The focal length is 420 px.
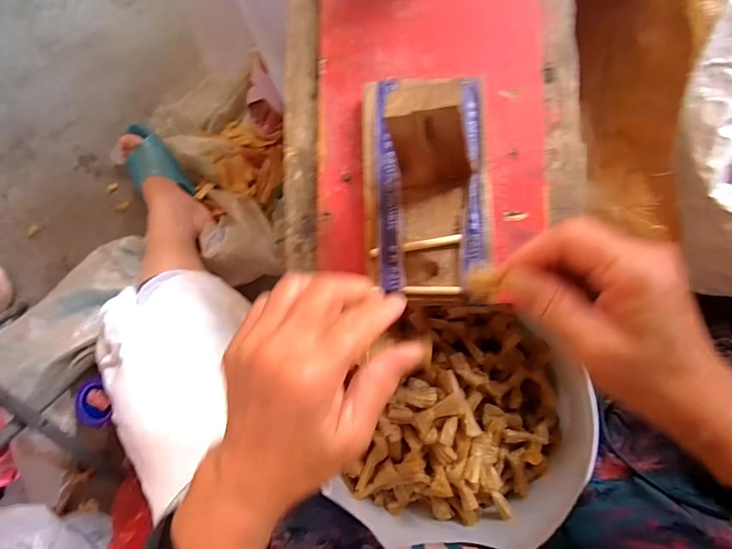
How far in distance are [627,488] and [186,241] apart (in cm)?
68.3

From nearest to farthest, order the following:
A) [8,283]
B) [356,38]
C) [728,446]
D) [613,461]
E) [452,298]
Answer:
[728,446]
[452,298]
[356,38]
[613,461]
[8,283]

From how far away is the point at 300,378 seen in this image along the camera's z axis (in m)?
0.203

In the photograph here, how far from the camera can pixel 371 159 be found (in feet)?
0.992

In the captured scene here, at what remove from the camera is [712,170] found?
0.268 metres

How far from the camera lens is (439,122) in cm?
23.5

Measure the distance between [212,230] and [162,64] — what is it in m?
0.408

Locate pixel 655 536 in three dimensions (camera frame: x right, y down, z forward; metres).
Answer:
(0.239, 0.216, 0.329)

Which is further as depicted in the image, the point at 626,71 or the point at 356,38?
the point at 626,71

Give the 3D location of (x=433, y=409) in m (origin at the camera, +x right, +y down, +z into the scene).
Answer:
(0.069, 0.136, 0.417)

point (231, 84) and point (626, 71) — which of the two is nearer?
point (626, 71)

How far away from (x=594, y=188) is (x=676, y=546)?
0.330m

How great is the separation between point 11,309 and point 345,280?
90.4cm

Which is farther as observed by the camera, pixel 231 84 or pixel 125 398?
pixel 231 84

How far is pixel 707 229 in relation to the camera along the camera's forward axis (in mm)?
279

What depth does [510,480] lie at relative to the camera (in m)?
0.462

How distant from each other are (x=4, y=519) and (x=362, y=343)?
0.677 m

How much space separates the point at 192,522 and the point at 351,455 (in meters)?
0.095

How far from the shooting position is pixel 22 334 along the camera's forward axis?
26.60 inches

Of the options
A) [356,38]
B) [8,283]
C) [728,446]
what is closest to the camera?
[728,446]

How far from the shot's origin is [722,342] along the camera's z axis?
38.6 centimetres

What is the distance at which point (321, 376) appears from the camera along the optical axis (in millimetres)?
206

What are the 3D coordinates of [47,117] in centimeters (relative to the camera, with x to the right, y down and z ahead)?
(-66.0, -32.6, 93.0)
